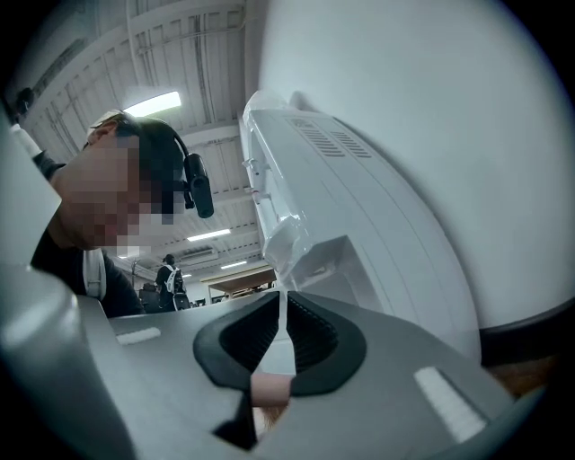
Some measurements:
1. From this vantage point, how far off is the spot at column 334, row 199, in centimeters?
Around 16 cm
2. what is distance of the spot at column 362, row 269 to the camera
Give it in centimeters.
Around 12 cm
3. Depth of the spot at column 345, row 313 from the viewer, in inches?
Around 3 in
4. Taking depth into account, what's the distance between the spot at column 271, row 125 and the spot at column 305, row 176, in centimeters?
Around 18 cm
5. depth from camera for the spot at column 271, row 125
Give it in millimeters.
Around 253 mm
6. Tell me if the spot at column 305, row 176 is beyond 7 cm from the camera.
Yes
